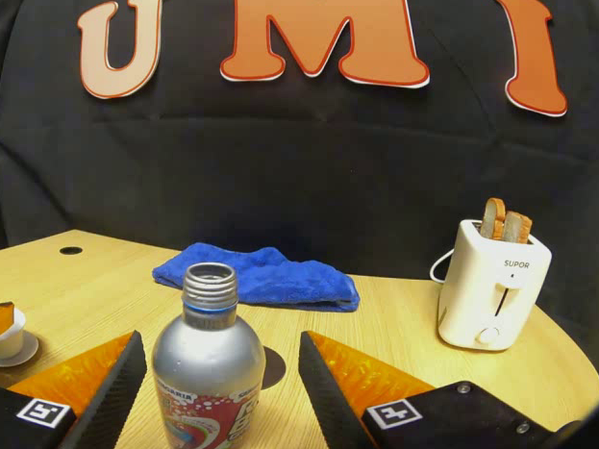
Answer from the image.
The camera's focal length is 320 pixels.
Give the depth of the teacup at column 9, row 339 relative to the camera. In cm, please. The camera is 19.0 centimetres from the teacup at column 9, row 339.
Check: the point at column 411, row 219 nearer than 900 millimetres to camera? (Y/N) Y
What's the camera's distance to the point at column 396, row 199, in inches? 20.9 inches, roughly.
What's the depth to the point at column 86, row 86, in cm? Around 57.0 centimetres.
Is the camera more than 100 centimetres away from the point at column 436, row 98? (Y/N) N
